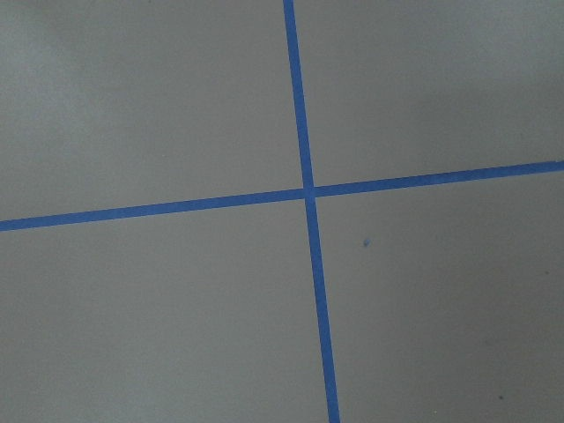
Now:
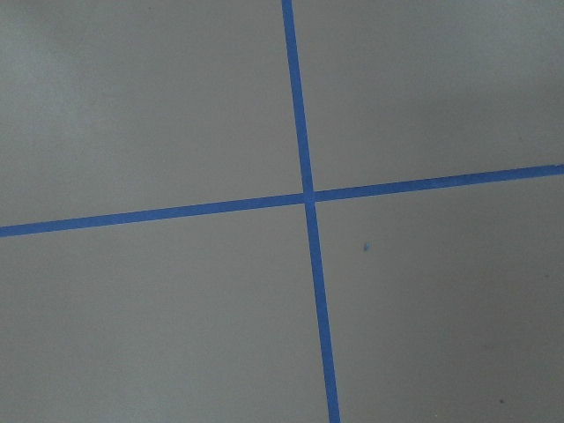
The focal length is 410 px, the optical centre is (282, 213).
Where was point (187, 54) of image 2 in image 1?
[187, 48]
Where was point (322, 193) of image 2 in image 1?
[322, 188]
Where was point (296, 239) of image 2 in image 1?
[296, 234]
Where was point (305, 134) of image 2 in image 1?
[305, 129]
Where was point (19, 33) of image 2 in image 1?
[18, 26]
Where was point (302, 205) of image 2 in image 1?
[302, 201]
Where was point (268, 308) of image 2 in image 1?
[267, 304]
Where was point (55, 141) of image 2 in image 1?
[54, 135]
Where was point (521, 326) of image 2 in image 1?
[521, 322]
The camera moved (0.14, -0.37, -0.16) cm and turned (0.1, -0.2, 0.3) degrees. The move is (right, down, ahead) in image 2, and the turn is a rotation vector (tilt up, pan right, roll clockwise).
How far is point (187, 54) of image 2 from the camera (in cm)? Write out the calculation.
Match in image 1: (187, 48)
Lens distortion: small
With the camera's turn undone = (187, 48) rotated by (-0.1, 0.2, -0.3) degrees = (188, 49)
Parallax in y = 49 - 54 = -5 px, too small to triangulate
Estimated depth ~ 40.9 cm
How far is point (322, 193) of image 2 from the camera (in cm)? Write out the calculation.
Match in image 1: (322, 188)
Lens distortion: small
With the camera's turn undone = (322, 188) rotated by (-0.1, 0.2, -0.3) degrees = (323, 188)
Parallax in y = 188 - 193 = -5 px, too small to triangulate
Estimated depth ~ 39.3 cm
